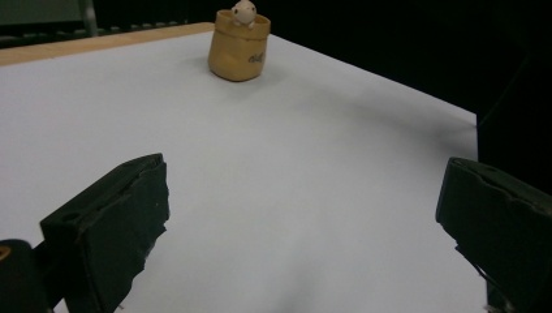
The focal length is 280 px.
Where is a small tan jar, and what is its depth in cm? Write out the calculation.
Position in the image: (238, 43)
Edges: (232, 80), (243, 25)
Span in pixels = √((243 - 232)² + (80 - 25)²) = 56 px
Real span ≈ 7.2 cm
Distance = focal length · real span / span in pixels = 280 · 7.2 / 56 = 36.0 cm
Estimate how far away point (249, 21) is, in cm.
35.0
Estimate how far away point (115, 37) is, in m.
0.490
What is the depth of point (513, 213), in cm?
6.6
